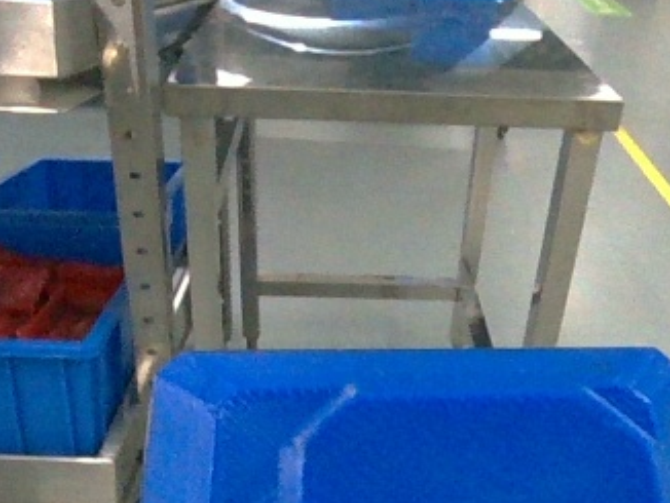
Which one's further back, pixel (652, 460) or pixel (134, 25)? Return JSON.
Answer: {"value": "pixel (134, 25)"}
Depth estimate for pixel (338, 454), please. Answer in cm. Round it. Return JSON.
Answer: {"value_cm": 6}
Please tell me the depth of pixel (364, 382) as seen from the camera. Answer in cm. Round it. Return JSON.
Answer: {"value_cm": 7}
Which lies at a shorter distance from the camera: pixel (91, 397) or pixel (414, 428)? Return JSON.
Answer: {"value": "pixel (414, 428)"}
